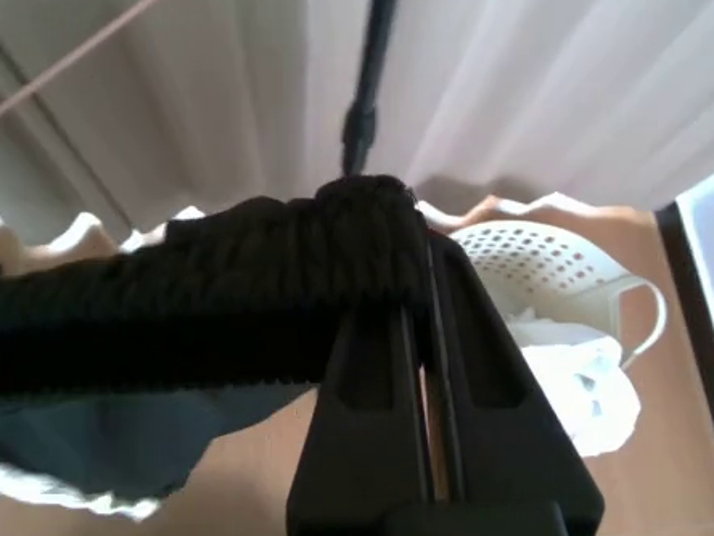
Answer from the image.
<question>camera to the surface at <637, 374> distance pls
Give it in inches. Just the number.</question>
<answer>52.1</answer>
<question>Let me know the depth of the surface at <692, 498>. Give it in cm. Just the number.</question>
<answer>122.3</answer>
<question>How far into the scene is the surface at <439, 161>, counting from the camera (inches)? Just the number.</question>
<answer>46.1</answer>
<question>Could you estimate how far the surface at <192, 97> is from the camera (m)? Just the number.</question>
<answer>0.864</answer>
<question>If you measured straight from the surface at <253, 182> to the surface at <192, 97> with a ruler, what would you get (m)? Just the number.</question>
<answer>0.361</answer>
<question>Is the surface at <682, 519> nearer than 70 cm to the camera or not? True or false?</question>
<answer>false</answer>
